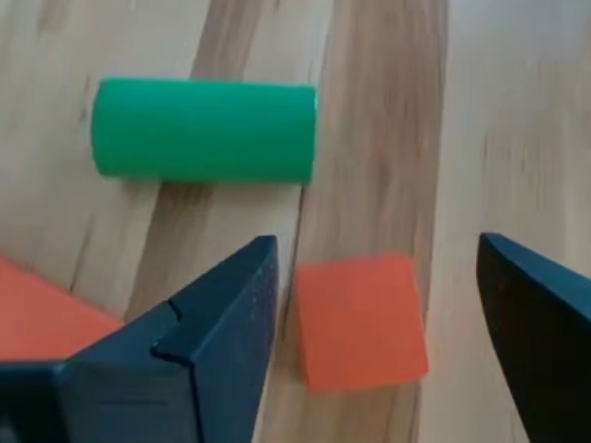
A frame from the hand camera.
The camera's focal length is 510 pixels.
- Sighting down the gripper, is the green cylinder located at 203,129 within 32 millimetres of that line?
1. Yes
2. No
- 2
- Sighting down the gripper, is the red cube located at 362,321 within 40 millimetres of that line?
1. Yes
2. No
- 1
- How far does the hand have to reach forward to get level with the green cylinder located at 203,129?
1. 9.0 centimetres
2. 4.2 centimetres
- 2
